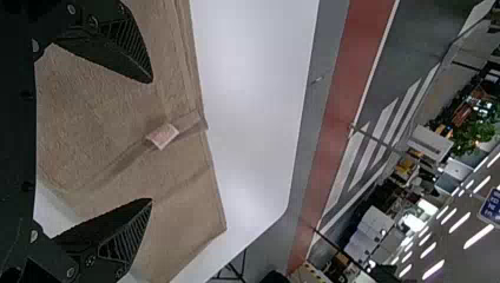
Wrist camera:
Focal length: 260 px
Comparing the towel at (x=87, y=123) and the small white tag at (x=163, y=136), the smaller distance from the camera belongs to the towel.
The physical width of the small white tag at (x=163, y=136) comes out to 0.030 m.
